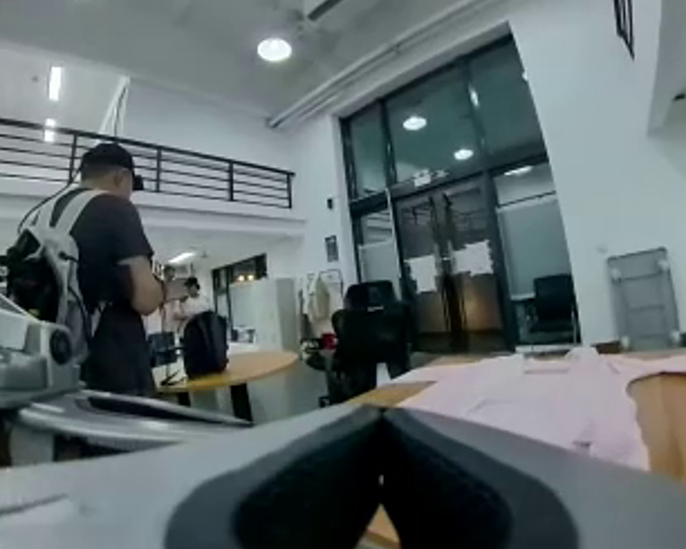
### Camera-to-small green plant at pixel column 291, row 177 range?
Small green plant not visible

### Need depth of point column 510, row 7 from the camera.
344 cm

### If I'm looking through this camera, how far away is the shirt at pixel column 550, row 399?
72 cm

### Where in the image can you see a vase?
Vase not found

